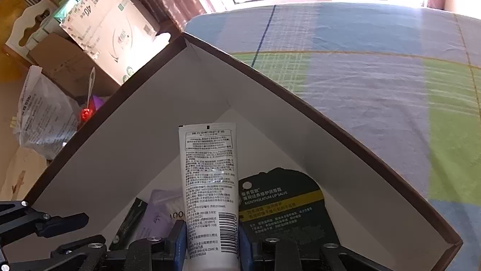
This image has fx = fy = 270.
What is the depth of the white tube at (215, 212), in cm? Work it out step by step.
True size ≈ 2.7 cm
Opposite edges: (185, 214), (238, 211)
Size in pixels = sqrt((238 - 185)^2 + (214 - 211)^2) = 53 px
Depth = focal length * true size / size in pixels = 270 * 2.7 / 53 = 13.8 cm
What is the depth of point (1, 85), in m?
1.052
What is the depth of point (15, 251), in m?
0.239
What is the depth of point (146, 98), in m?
0.235
